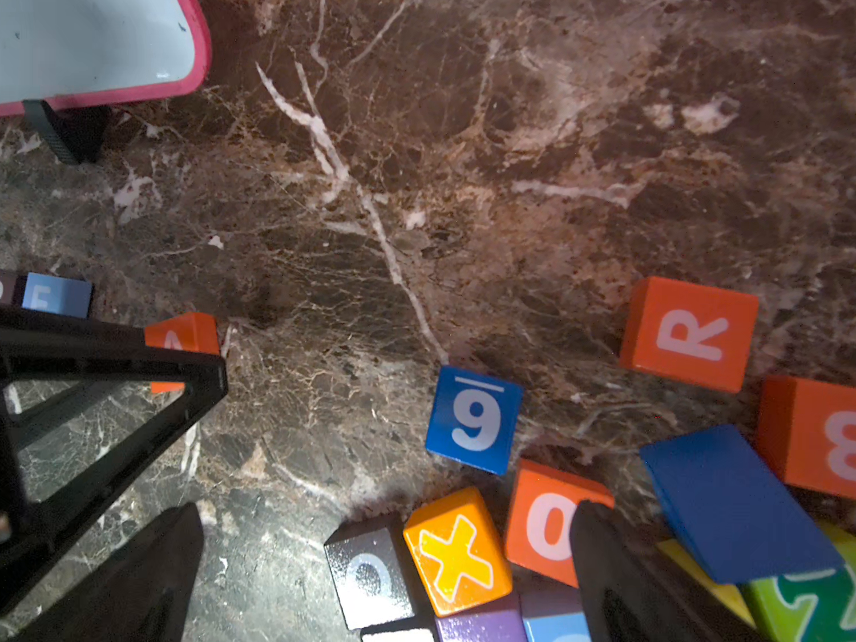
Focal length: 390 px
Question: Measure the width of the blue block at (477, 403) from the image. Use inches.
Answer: About 1.1 in across.

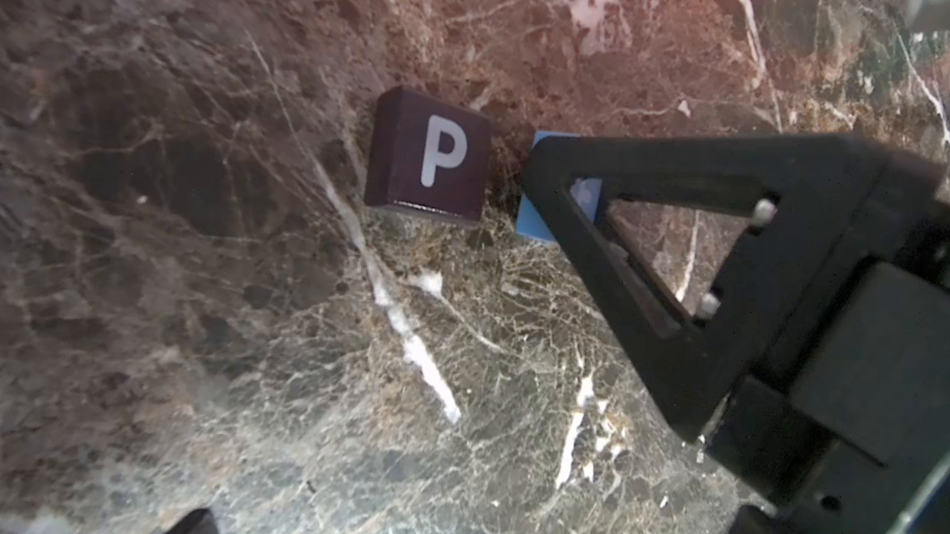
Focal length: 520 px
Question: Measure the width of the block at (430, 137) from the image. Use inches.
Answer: About 1.3 in across.

